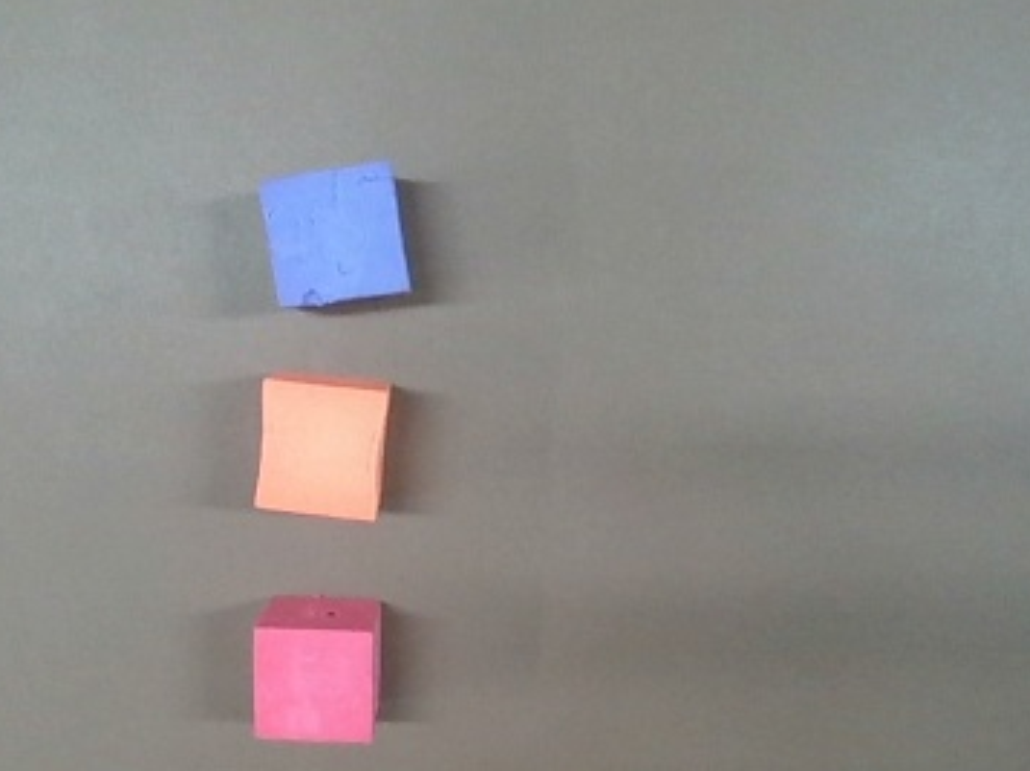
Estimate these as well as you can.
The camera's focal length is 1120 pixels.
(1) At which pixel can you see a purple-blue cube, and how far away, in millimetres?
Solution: x=336, y=235, 515mm
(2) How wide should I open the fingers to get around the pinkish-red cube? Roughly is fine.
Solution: 63mm.
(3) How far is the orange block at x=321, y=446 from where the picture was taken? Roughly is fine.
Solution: 538mm.
